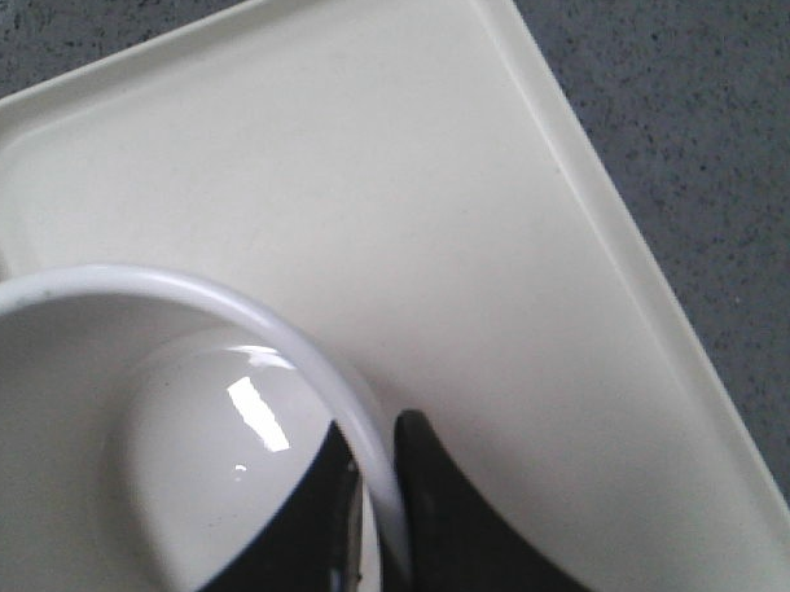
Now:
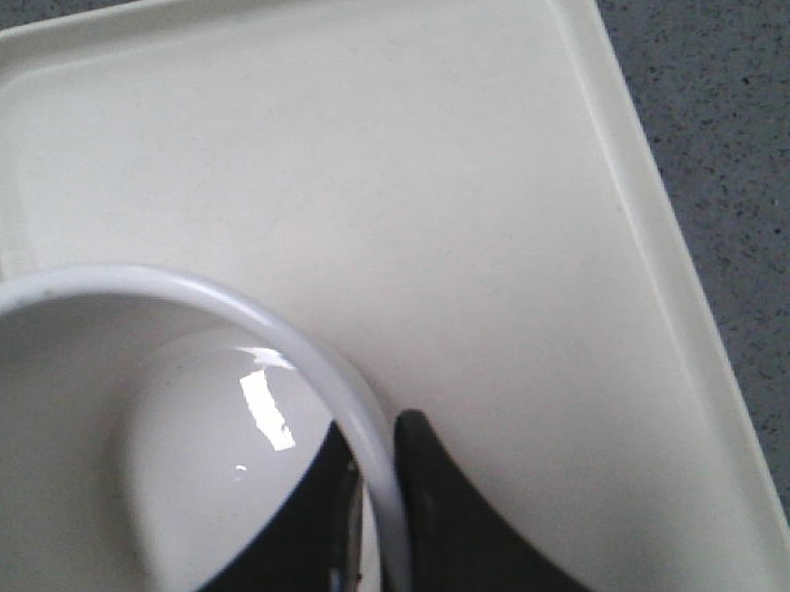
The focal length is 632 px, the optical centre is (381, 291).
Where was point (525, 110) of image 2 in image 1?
[461, 97]
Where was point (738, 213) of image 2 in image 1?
[666, 157]
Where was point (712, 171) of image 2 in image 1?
[637, 123]
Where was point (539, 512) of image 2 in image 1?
[524, 445]
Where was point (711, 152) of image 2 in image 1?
[633, 106]
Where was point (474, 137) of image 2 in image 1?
[420, 128]
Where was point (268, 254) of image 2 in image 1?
[254, 258]
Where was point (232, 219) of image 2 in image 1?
[218, 233]
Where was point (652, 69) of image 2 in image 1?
[569, 41]
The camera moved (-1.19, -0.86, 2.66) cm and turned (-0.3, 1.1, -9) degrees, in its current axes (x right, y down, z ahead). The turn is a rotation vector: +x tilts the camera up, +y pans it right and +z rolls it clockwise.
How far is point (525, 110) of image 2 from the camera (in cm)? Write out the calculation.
Same point in image 1: (461, 97)
Lens distortion: small
Corrected for the turn = (461, 97) rotated by (0.3, -1.1, 9) degrees = (478, 108)
Parallax in x = 478 - 525 = -47 px
Pixels from centre = 478 - 381 = 97 px
Depth = (focal length · move right - pixels from centre · move ahead) / parallax = (632 · (-1.19) - 97 · 2.66) / (-47) = (-752.08 - 258.02) / (-47) = -1010.1 / (-47) = 21.5 cm
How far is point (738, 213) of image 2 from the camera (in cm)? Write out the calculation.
Same point in image 1: (666, 157)
Lens distortion: small
Corrected for the turn = (666, 157) rotated by (0.3, -1.1, 9) degrees = (669, 200)
Parallax in x = 669 - 738 = -69 px
Pixels from centre = 669 - 381 = 288 px
Depth = (focal length · move right - pixels from centre · move ahead) / parallax = (632 · (-1.19) - 288 · 2.66) / (-69) = (-752.08 - 766.08) / (-69) = -1518.16 / (-69) = 22.0 cm
